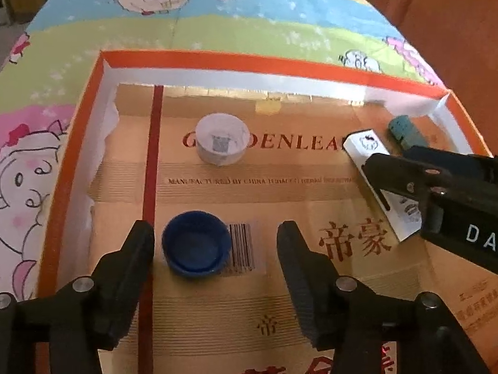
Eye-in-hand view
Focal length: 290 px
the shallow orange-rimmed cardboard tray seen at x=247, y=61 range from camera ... 7.4 inches
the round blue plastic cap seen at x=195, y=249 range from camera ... 5.0 inches
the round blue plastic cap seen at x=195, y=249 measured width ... 1.2 inches
